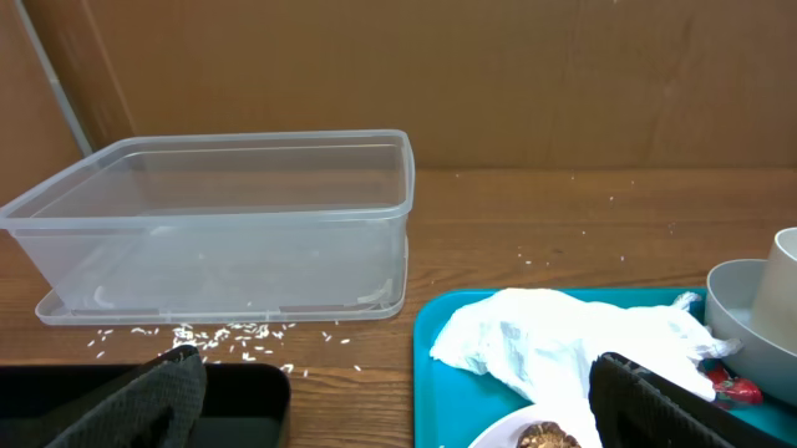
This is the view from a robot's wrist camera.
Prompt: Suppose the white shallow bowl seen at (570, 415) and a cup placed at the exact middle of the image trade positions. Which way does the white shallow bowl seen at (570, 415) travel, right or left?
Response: left

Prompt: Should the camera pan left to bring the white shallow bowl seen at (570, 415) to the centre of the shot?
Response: no

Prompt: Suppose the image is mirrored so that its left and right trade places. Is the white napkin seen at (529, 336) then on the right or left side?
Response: left

